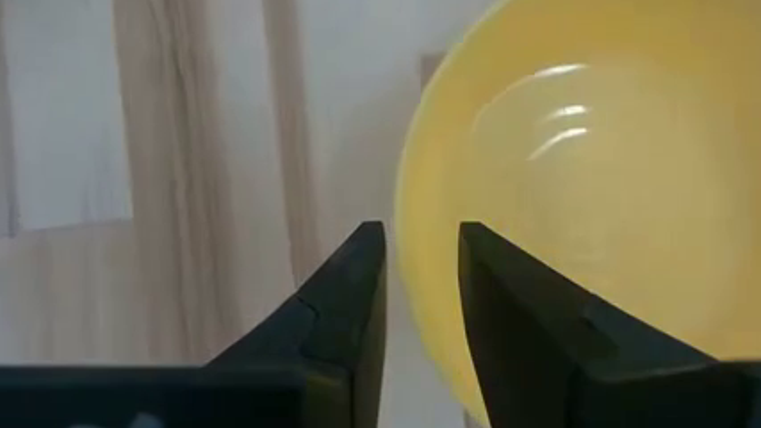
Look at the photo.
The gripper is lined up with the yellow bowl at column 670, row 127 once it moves 7.8 centimeters right and 0.1 centimeters up.
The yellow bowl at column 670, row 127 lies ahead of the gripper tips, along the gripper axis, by 6.3 centimeters.
